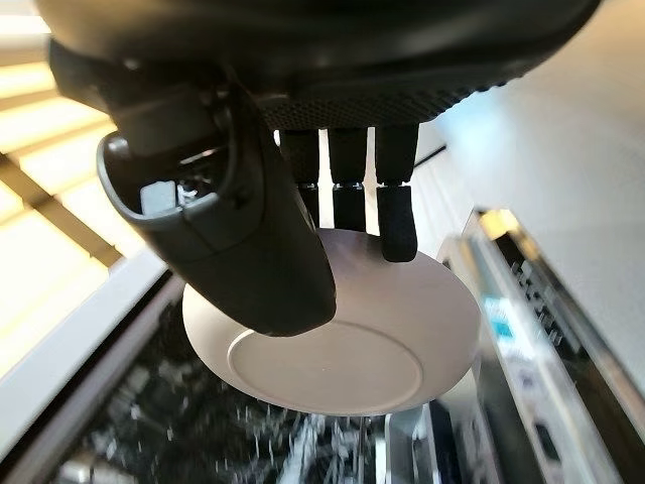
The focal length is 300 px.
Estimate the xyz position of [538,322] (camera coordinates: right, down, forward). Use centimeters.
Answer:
(19.8, 6.4, 27.9)

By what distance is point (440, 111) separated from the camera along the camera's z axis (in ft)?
0.276

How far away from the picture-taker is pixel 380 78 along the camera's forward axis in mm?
62

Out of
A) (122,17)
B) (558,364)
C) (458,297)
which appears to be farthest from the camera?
(558,364)

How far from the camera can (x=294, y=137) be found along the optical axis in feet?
0.401

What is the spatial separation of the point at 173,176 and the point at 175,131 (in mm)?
10

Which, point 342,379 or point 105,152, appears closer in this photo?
point 105,152

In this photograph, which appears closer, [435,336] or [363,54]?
[363,54]

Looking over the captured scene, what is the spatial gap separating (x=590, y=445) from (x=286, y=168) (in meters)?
0.252

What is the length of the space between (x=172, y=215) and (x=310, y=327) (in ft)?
0.180

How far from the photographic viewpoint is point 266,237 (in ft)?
0.221

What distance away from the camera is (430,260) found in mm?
147

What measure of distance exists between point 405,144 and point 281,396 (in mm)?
181

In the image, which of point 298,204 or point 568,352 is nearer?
point 298,204

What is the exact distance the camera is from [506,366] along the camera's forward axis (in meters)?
0.254

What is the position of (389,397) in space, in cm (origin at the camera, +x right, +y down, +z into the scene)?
(4.3, 9.3, 19.5)

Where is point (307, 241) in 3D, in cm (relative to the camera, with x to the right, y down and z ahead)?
(-0.4, -0.3, 7.9)

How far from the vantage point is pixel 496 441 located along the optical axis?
0.240 metres

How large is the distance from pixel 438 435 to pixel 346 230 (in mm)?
271

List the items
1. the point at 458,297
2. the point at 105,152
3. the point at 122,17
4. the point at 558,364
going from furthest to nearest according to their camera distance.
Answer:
the point at 558,364, the point at 458,297, the point at 105,152, the point at 122,17

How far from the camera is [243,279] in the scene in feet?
0.237

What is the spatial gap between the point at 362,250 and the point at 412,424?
0.889 ft

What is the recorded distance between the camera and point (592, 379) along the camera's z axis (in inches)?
8.73
